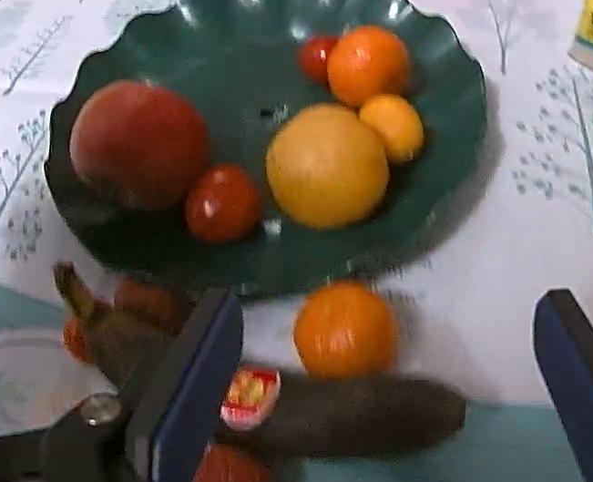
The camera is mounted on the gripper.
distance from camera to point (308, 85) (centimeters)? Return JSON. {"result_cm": 31.2}
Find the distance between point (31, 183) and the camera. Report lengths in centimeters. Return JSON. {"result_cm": 30.3}
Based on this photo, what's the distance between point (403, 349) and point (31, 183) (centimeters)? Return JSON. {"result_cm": 22.8}
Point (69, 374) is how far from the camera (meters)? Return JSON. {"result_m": 0.235}
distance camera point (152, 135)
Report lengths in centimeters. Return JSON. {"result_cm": 23.3}
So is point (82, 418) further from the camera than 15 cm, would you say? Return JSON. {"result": false}
